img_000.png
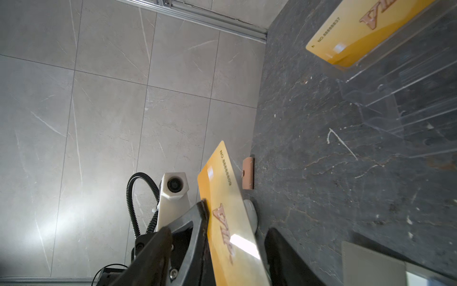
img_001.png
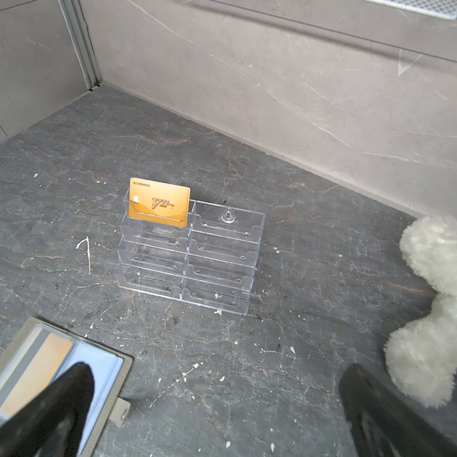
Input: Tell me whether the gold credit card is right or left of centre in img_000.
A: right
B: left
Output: A
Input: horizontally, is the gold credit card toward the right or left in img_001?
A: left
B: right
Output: A
